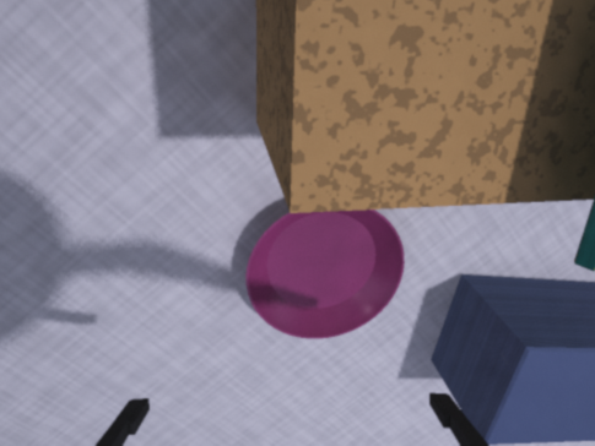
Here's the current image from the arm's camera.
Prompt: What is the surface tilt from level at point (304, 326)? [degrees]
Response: 48°

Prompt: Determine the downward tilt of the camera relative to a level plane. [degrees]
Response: 62°

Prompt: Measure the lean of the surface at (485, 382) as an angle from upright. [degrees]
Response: 0°

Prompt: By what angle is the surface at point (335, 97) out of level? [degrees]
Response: 0°

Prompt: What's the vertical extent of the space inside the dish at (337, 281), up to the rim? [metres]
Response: 0.010 m

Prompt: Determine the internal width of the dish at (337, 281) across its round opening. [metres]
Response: 0.070 m

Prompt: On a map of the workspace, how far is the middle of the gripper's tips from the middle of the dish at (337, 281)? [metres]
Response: 0.028 m

